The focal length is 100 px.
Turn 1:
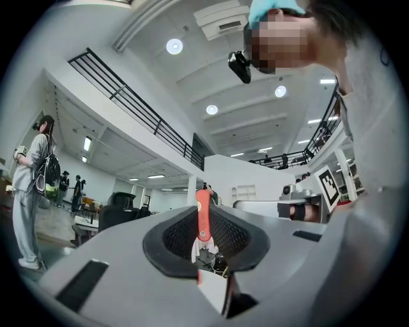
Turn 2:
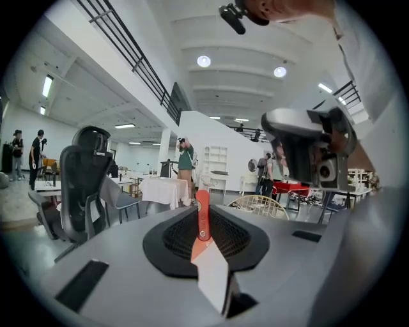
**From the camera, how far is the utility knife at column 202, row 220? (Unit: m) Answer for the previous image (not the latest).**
0.10

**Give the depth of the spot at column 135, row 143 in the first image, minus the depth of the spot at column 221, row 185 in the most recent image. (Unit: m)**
-1.63

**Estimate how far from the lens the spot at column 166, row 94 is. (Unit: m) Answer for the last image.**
3.12

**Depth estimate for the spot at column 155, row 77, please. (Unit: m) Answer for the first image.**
2.72

